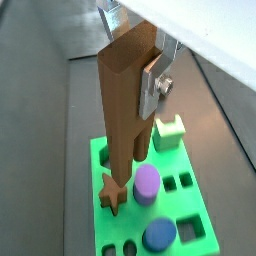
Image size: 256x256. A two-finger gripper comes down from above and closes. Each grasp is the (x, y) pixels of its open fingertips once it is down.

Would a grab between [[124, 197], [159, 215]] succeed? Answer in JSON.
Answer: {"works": false, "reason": "slips"}

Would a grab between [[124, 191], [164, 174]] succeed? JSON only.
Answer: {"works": false, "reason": "blocked"}

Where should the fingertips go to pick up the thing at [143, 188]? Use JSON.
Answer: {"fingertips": [[129, 180], [162, 195]]}

